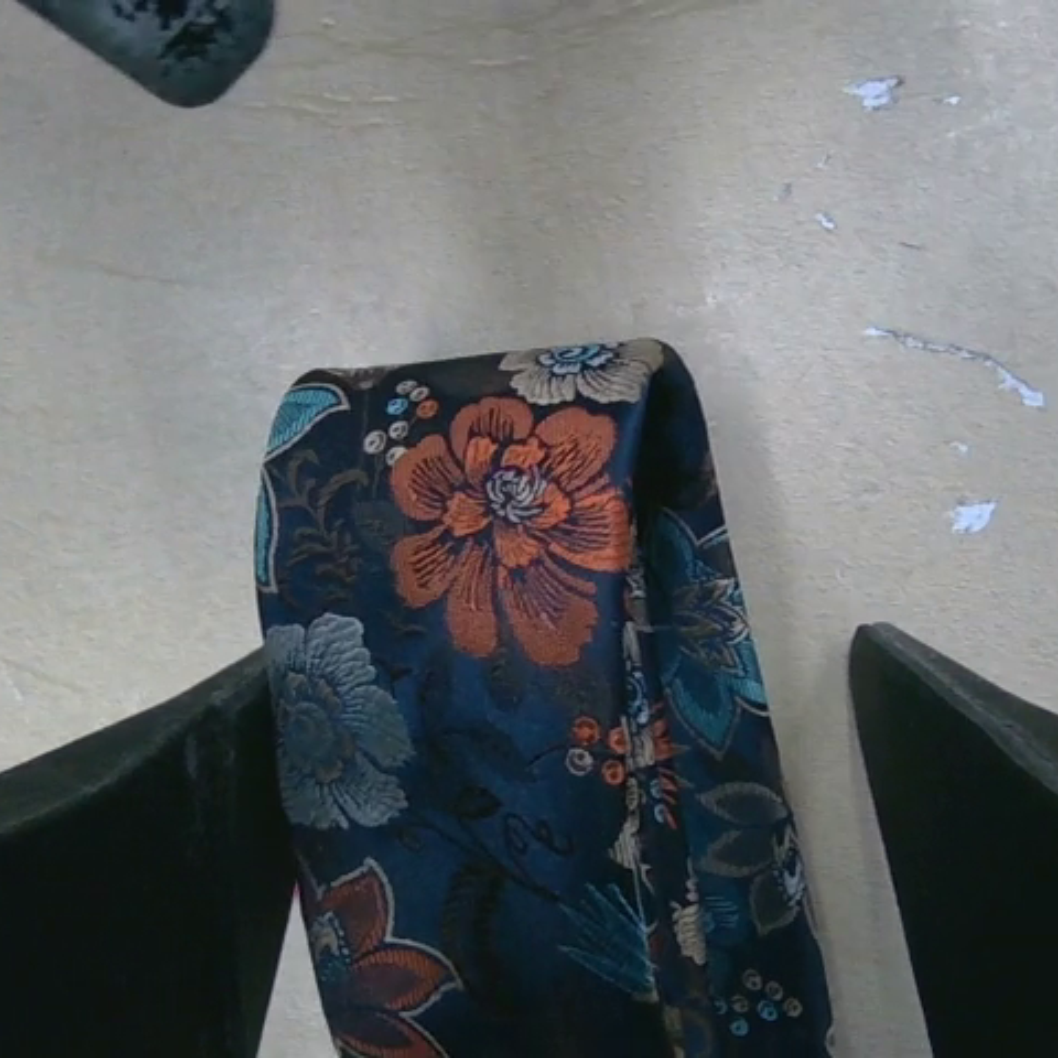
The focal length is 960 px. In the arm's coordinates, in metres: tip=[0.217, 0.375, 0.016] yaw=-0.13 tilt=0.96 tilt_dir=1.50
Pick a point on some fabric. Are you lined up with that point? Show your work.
Fabric: pixel (554, 893)
Going straight down, the gripper lands at: (591, 642)
Offset right in the image ≈ 0.000 m
Offset up in the image ≈ -0.025 m
Image right, in the arm's axes = (cos(yaw), sin(yaw)) = (cos(-0.13), sin(-0.13)) = (0.992, -0.130)
Image up, in the arm's axes = (-sin(yaw), cos(yaw)) = (0.130, 0.992)
Move = offset right × image right + offset up × image up = 0.000 × (0.992, -0.130) + (-0.025) × (0.130, 0.992) = (-0.003, -0.025) m
New position = tip + move = (0.217, 0.375) + (-0.003, -0.025) = (0.214, 0.350) m
Distance to move = √((-0.003)² + (-0.025)²) = 0.025 m
Lined up (within 0.02 m)? 0.025 ≥ 0.02, so no
